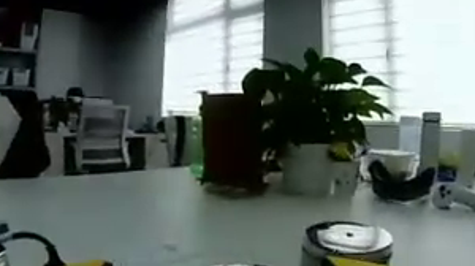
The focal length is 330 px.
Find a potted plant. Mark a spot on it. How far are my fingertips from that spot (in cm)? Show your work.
Where the fingertips would meet: pixel (213, 244), depth ≈ 12.4 cm
Potted plant: pixel (315, 103), depth ≈ 80.3 cm
Ahead = object depth - fingertip depth = 80.3 - 12.4 = 67.9 cm
Right of the fingertips ≈ 24.1 cm
Down from the fingertips ≈ -8.0 cm
Straight-line distance = sqrt(ahead^2 + right^2 + down^2) = sqrt(67.9^2 + 24.1^2 + (-8.0)^2) = 72.5 cm
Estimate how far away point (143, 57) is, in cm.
479.3
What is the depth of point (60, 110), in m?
2.812
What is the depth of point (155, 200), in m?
0.716
